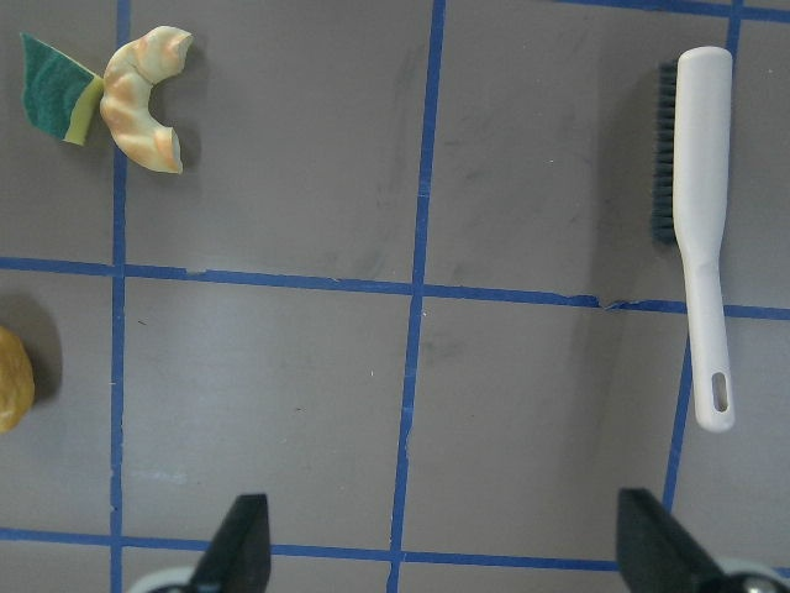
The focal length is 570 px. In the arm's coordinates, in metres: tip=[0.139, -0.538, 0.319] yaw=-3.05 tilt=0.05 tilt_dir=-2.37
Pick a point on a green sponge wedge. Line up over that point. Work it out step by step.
Green sponge wedge: pixel (56, 90)
Going straight down, the gripper lands at: (401, 339)
Error right in the picture ≈ -0.251 m
Error up in the picture ≈ 0.197 m
Picture right, in the arm's axes = (cos(yaw), sin(yaw)) = (cos(-3.05), sin(-3.05)) = (-0.996, -0.091)
Picture up, in the arm's axes = (-sin(yaw), cos(yaw)) = (0.091, -0.996)
Move = error right * picture right + error up * picture up = -0.251 * (-0.996, -0.091) + 0.197 * (0.091, -0.996) = (0.268, -0.173) m
New position = tip + move = (0.139, -0.538) + (0.268, -0.173) = (0.407, -0.711) m
Distance to move = sqrt(0.268^2 + (-0.173)^2) = 0.319 m
Lined up before the move (within 0.02 m)? 0.319 >= 0.02, so no
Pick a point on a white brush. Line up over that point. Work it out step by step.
White brush: pixel (698, 222)
Going straight down, the gripper lands at: (401, 339)
Error right in the picture ≈ 0.215 m
Error up in the picture ≈ 0.089 m
Picture right, in the arm's axes = (cos(yaw), sin(yaw)) = (cos(-3.05), sin(-3.05)) = (-0.996, -0.091)
Picture up, in the arm's axes = (-sin(yaw), cos(yaw)) = (0.091, -0.996)
Move = error right * picture right + error up * picture up = 0.215 * (-0.996, -0.091) + 0.089 * (0.091, -0.996) = (-0.206, -0.108) m
New position = tip + move = (0.139, -0.538) + (-0.206, -0.108) = (-0.067, -0.646) m
Distance to move = sqrt((-0.206)^2 + (-0.108)^2) = 0.233 m
Lined up before the move (within 0.02 m)? 0.233 >= 0.02, so no
